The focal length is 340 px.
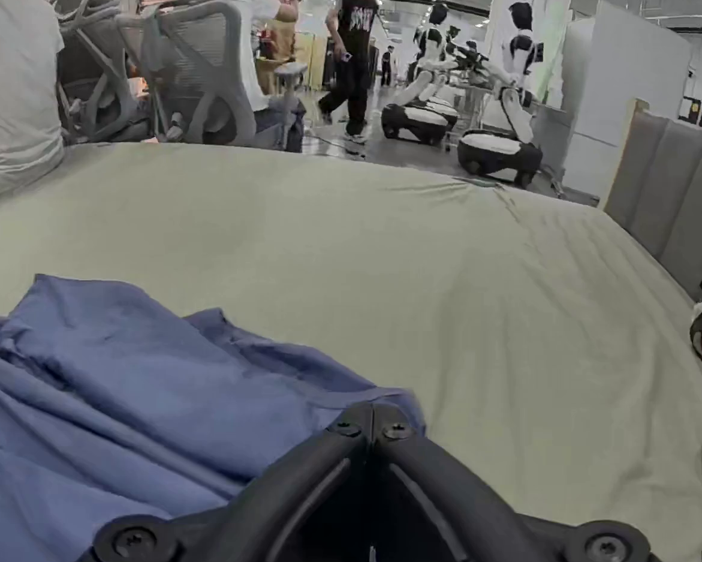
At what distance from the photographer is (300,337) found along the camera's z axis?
0.37m

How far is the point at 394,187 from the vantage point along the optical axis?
77.4 cm

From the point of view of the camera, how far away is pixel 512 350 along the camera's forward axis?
1.213 ft

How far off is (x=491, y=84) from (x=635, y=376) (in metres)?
2.98

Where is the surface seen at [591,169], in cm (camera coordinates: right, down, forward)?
(207.0, -93.7, 233.8)

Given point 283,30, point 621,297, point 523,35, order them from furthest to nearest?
point 523,35
point 283,30
point 621,297

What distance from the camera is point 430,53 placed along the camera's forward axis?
2.80 metres

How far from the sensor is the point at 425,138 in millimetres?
3276

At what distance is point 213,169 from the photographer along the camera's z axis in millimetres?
776

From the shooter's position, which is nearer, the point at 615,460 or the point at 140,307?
the point at 615,460

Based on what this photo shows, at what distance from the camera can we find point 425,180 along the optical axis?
84.3 cm

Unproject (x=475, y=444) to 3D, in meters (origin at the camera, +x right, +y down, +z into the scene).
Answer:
(0.108, 0.148, 0.272)

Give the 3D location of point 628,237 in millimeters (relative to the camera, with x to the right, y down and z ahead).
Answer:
(720, -100, 687)

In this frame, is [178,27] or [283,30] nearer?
[178,27]

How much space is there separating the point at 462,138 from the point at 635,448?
2751mm

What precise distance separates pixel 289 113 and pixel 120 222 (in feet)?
3.28

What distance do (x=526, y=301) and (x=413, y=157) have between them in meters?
2.67

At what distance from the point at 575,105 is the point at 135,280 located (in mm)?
3184

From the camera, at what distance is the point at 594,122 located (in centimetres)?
211.8

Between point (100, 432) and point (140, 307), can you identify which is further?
point (140, 307)

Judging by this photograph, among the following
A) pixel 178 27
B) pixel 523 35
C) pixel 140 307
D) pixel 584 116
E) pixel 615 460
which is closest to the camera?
pixel 615 460

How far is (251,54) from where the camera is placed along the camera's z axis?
91.8 centimetres

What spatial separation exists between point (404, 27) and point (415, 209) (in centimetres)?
722.5
